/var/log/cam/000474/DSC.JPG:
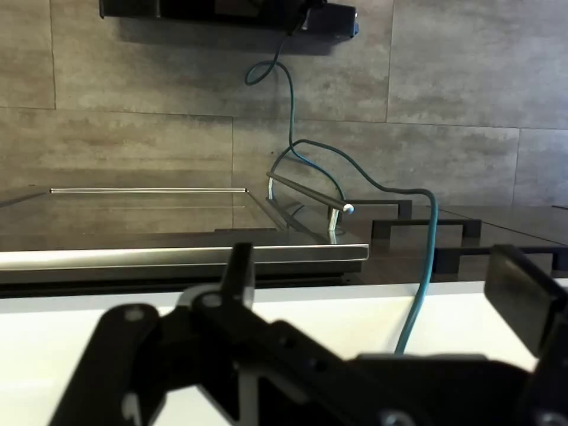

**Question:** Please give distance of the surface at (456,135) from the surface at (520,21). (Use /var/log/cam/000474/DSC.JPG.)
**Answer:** Around 0.47 m.

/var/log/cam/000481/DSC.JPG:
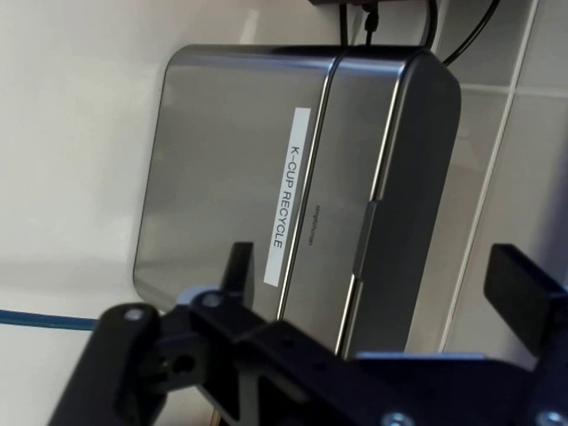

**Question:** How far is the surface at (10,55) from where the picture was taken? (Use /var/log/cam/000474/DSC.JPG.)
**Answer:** 1.31 m or so.

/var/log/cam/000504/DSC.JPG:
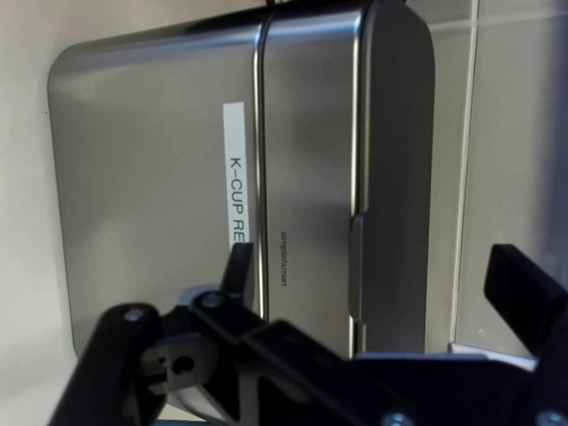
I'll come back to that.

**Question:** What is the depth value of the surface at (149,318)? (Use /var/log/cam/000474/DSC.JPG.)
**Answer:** It's about 0.11 m away.

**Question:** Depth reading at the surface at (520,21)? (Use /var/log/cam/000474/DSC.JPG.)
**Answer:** Somewhere near 1.58 m.

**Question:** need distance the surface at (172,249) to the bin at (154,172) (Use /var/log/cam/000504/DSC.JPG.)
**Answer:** It's about 0.04 m.

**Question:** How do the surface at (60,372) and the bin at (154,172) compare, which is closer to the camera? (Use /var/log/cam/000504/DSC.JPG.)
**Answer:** The bin at (154,172), by the look of it.

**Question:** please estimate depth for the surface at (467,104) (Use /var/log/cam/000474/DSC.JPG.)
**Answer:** Somewhere near 1.59 m.

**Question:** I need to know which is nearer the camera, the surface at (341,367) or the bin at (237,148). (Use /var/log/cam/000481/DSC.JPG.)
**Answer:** The surface at (341,367) is in front.

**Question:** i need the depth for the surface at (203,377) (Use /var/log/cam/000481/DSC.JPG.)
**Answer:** The surface at (203,377) sits about 0.12 m away.

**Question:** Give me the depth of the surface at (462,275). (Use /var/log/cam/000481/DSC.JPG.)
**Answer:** Its depth is about 0.51 m.

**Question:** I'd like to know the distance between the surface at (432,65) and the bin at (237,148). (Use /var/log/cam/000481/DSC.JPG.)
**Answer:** About 0.14 m, straight-line.

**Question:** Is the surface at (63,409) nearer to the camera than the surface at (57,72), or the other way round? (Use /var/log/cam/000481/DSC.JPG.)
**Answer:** The surface at (63,409), by the look of it.

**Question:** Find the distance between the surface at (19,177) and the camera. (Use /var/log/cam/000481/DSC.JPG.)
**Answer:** Roughly 0.30 m.

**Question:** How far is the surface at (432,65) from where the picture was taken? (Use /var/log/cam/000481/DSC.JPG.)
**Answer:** Looks like 0.27 m.

